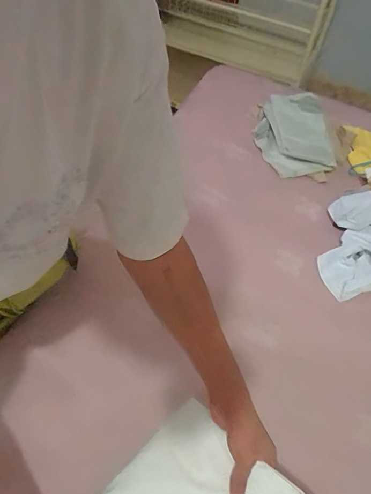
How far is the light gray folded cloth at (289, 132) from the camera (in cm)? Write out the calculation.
Edge pixels: (294, 94), (294, 177)
True size ≈ 22.7 cm
Size in the image = 177 - 94 = 83 px
Focal length ≈ 380 px
Distance from the camera = focal length × true size / size in the image = 380 × 22.7 / 83 = 103.9 cm
